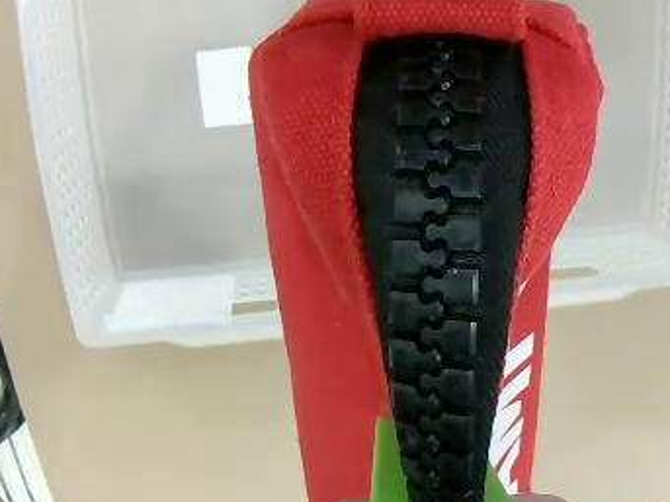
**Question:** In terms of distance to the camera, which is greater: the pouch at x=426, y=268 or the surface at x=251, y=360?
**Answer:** The more distant is the surface at x=251, y=360.

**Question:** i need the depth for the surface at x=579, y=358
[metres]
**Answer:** 0.548 metres or so.

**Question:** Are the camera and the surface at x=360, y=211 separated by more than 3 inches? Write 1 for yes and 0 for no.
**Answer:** 1

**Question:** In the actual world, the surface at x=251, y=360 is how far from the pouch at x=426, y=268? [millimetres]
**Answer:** Best guess: 445 millimetres.

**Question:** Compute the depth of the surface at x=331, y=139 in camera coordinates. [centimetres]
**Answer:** Close to 10.5 centimetres.

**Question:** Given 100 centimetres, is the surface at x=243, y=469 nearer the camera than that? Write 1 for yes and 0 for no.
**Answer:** 1

